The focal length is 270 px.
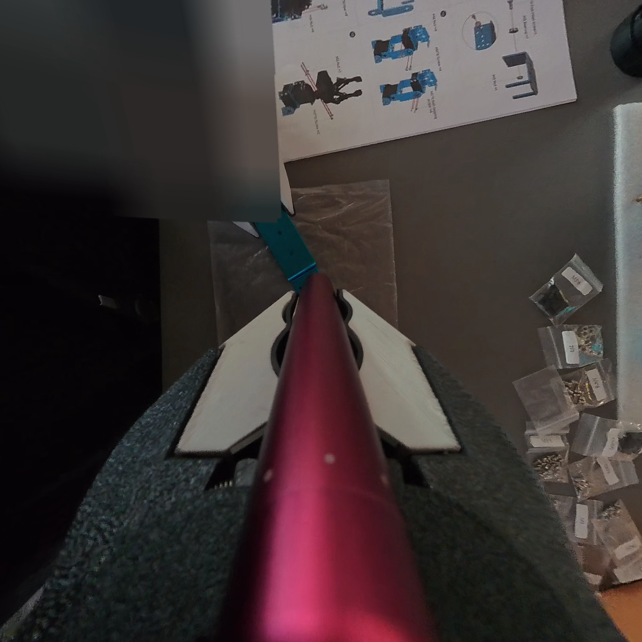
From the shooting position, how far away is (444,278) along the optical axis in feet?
0.848

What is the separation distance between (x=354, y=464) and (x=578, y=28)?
426 mm

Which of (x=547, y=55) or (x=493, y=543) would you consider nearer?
(x=493, y=543)

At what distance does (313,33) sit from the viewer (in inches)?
9.81

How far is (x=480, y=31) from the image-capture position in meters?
0.248

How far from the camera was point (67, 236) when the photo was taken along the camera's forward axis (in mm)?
207

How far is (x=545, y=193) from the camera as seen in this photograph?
0.254 metres

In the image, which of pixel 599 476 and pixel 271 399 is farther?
pixel 599 476

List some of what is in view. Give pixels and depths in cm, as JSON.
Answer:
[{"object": "magenta cylindrical screwdriver", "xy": [312, 451], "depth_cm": 4.2}]

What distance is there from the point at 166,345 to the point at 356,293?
0.630 ft

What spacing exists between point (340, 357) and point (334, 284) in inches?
7.76

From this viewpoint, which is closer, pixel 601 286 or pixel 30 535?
pixel 30 535

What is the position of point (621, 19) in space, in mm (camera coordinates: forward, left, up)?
(247, -276, 276)

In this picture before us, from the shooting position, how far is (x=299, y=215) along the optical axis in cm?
25.8

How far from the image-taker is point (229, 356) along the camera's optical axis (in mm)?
90

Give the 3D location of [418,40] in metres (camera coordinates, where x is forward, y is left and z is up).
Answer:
(0.249, -0.090, 0.260)

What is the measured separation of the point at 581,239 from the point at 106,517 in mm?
372

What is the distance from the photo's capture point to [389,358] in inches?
3.52
